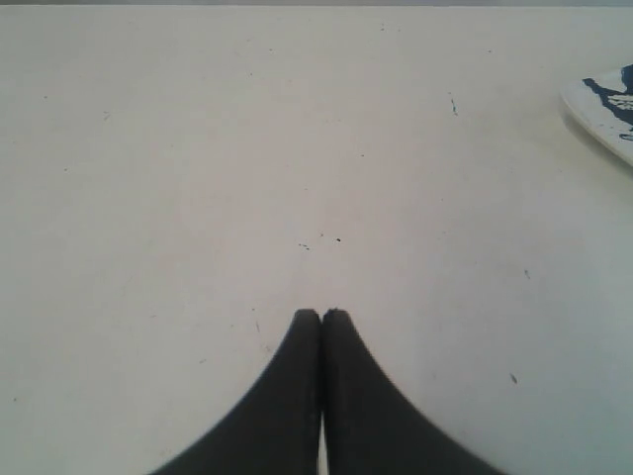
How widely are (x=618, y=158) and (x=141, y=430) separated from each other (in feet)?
1.268

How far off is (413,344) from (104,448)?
162 mm

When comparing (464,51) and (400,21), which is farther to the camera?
(400,21)

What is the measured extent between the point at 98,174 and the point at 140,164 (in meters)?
0.032

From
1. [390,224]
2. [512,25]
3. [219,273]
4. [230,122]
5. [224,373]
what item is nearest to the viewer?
[224,373]

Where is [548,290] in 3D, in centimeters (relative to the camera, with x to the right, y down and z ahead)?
(13.9, 4.5, 29.2)

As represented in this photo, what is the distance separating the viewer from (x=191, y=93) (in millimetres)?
478

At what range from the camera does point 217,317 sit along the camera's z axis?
282 mm

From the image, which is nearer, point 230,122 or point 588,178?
point 588,178

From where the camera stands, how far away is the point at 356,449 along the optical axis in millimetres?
64

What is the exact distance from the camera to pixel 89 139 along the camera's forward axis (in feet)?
1.385

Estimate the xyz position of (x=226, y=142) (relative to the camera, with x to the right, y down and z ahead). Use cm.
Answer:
(-7.6, -6.2, 41.5)

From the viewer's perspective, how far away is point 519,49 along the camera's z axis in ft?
1.756

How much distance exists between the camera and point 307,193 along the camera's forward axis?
1.194ft

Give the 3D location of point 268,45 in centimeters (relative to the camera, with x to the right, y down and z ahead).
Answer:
(-5.3, -19.3, 55.3)

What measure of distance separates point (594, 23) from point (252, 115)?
0.436 meters

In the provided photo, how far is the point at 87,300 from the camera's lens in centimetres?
29.3

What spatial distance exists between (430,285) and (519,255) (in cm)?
6.6

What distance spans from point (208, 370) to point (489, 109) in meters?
0.338

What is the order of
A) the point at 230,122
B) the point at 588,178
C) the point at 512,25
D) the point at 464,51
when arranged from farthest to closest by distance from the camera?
the point at 512,25 > the point at 464,51 > the point at 230,122 > the point at 588,178

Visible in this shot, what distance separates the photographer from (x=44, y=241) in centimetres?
33.1

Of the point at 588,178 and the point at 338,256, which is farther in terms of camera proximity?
the point at 588,178

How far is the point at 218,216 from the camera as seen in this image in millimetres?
347
